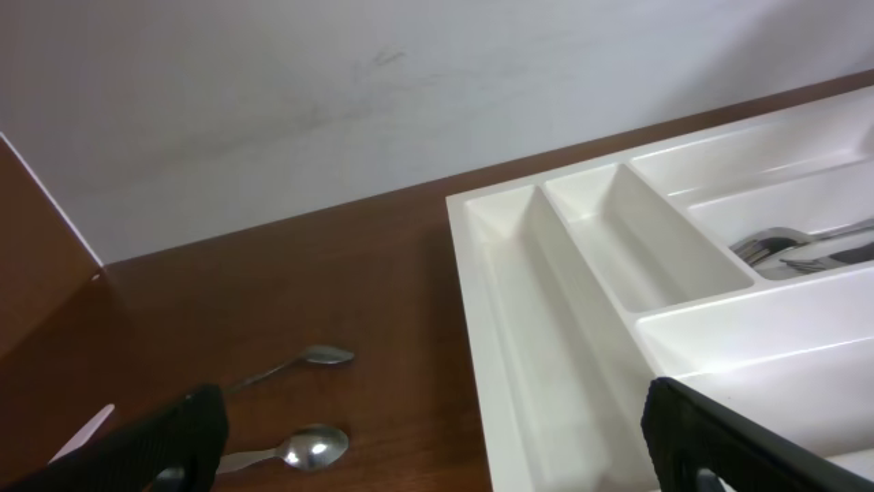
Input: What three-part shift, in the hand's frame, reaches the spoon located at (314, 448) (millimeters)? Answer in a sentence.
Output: From the current fingertip position, the spoon located at (314, 448) is reached by moving 79 mm to the left, 167 mm down and 125 mm forward.
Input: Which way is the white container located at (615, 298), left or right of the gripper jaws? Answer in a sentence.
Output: To grasp the white container, the jaws have to slide right.
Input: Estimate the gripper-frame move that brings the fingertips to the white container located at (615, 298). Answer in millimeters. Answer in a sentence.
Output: The hand-frame displacement from the fingertips to the white container located at (615, 298) is 111 mm to the right, 79 mm down and 164 mm forward.
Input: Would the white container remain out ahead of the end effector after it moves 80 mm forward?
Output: yes
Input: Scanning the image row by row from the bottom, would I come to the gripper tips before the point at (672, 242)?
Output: Yes.
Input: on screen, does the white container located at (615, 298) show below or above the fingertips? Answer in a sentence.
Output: In the frame, the white container located at (615, 298) is above the fingertips.
